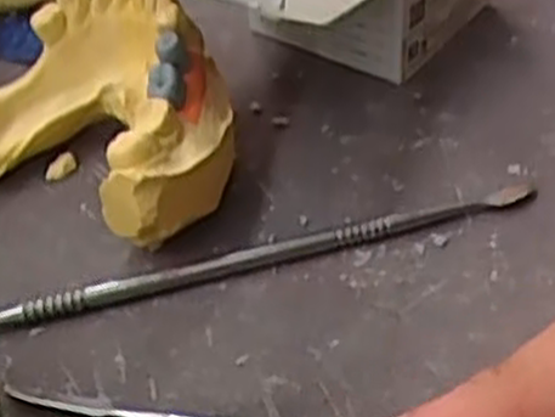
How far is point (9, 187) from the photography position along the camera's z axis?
0.827 ft

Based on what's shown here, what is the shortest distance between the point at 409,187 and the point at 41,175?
0.09 m

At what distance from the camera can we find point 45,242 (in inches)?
9.40

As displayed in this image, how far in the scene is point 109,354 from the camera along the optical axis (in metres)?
0.21

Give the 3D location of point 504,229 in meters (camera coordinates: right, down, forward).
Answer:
(0.055, 0.005, 0.231)

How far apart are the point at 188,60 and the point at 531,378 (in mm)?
148

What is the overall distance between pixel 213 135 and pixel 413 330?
0.216 ft

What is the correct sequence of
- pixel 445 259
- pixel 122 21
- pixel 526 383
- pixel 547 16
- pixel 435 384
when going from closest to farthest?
pixel 526 383 → pixel 435 384 → pixel 445 259 → pixel 122 21 → pixel 547 16

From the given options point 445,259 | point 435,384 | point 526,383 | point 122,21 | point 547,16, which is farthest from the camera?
point 547,16

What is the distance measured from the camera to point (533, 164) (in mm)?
248

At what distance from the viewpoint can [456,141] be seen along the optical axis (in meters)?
0.26

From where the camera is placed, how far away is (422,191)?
24.5 centimetres

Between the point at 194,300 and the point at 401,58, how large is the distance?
97mm

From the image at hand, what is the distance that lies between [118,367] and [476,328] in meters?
0.08

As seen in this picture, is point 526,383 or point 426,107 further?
point 426,107

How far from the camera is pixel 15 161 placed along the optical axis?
0.818ft

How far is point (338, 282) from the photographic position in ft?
0.73

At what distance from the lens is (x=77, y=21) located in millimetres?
254

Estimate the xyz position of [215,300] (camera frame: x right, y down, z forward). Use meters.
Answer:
(-0.014, 0.021, 0.220)

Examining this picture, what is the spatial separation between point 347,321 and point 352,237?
0.079 ft

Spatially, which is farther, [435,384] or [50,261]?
[50,261]

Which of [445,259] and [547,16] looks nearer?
[445,259]

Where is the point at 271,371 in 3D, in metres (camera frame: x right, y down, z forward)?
(-0.001, 0.034, 0.204)
